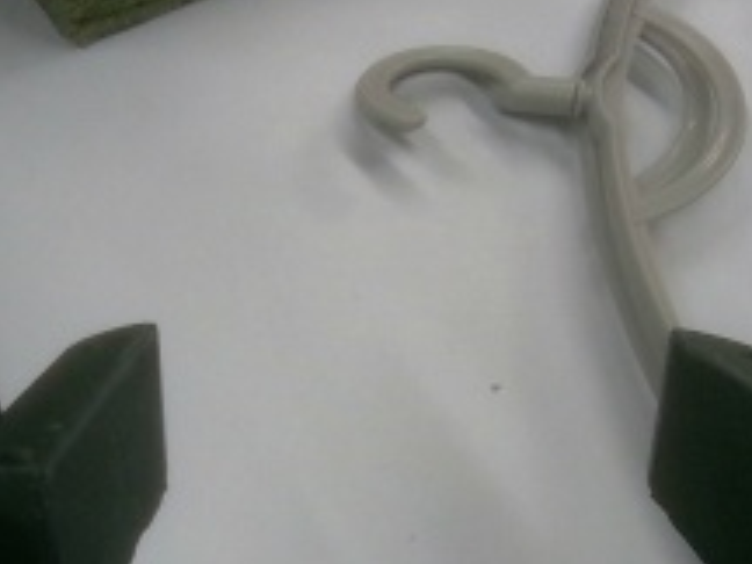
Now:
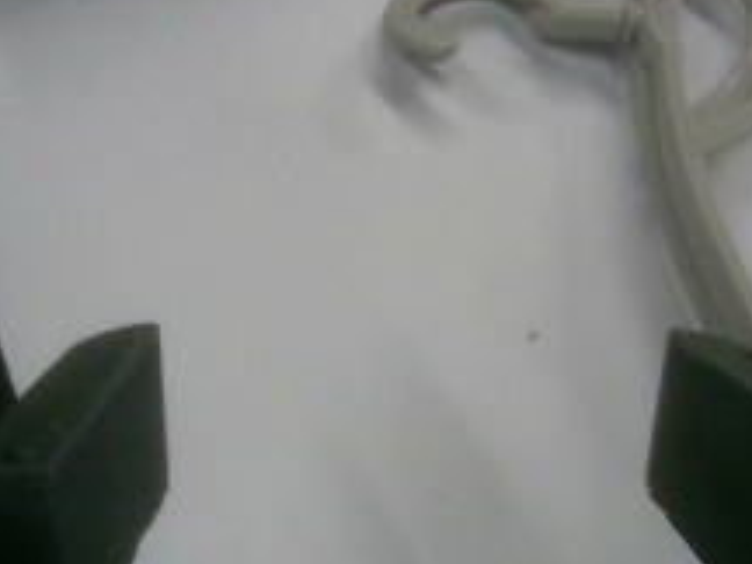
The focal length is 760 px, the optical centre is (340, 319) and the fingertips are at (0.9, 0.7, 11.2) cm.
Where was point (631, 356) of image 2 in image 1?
[585, 406]
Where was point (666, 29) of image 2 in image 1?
[612, 107]
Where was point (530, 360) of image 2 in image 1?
[494, 409]
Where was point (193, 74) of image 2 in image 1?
[177, 138]
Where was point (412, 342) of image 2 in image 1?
[386, 392]
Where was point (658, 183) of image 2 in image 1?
[605, 244]
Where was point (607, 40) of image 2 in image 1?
[560, 114]
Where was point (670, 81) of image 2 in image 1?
[615, 155]
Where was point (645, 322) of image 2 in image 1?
[596, 375]
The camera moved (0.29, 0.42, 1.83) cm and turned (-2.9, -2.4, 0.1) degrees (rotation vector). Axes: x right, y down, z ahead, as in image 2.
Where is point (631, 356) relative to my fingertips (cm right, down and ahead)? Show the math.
In image 1: (585, 406)
Lens distortion: small, but the point shifts too little to triangulate reliably
Depth ≈ 20.3 cm
Right of the camera = (x - centre x) * depth / focal length = (631 - 340) * 20.3 / 760 = 7.8 cm
Down from the camera = (y - centre y) * depth / focal length = (356 - 319) * 20.3 / 760 = 1.0 cm
Offset = (right, down, depth) - fingertips = (7.8, 1.0, 20.3) - (0.9, 0.7, 11.2) = (6.9, 0.3, 9.1) cm
Between the fingers? no
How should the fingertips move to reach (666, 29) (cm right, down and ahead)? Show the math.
In image 1: (612, 107)
Lens distortion: small
Without the rotation = (612, 107) rotated by (2.9, 2.4, -0.1) degrees = (653, 61)
Disparity in y = 61 - 29 = 32 px
Pixels from centre = 61 - 319 = -258 px
Depth = (focal length * move down - pixels from centre * move ahead) / disparity = (760 * 0.42 - (-258) * 1.83) / 32 = (319.2 - (-472.14)) / 32 = 791.34 / 32 = 24.7 cm
Right of the camera = (x - centre x) * depth / focal length = (666 - 340) * 24.7 / 760 = 10.6 cm
Down from the camera = (y - centre y) * depth / focal length = (29 - 319) * 24.7 / 760 = -9.4 cm
Offset = (right, down, depth) - fingertips = (10.6, -9.4, 24.7) - (0.9, 0.7, 11.2) = (9.7, -10.1, 13.5) cm
Between the fingers? no
